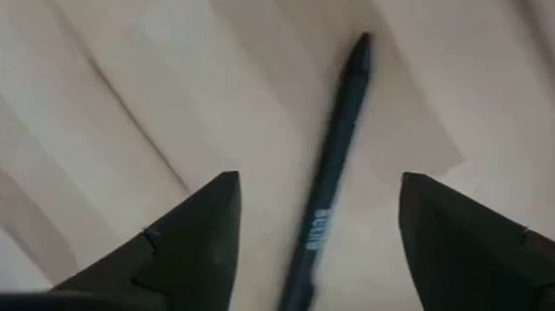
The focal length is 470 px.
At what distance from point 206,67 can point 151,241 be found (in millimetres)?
102

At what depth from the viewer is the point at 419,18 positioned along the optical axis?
0.487 ft

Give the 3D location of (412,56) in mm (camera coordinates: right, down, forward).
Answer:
(45, -33, 154)

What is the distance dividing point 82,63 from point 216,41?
0.168ft

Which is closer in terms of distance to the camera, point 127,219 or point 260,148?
point 260,148

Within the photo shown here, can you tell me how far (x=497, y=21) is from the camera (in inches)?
5.73

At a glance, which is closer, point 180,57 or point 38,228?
point 180,57

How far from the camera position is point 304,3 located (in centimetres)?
15.1

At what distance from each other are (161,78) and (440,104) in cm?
9.8

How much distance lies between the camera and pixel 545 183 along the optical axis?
168mm

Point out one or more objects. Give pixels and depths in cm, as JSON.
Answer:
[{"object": "black pen", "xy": [322, 199], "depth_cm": 17.7}]

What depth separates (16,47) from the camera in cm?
17.0

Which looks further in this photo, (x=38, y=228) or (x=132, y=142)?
(x=38, y=228)

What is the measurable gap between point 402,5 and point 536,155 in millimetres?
72

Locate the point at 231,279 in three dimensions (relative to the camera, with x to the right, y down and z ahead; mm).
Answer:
(-9, 25, 99)

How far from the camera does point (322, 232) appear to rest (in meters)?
0.184

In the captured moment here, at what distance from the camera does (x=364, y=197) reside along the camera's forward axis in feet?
0.588

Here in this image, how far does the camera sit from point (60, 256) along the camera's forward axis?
0.210m
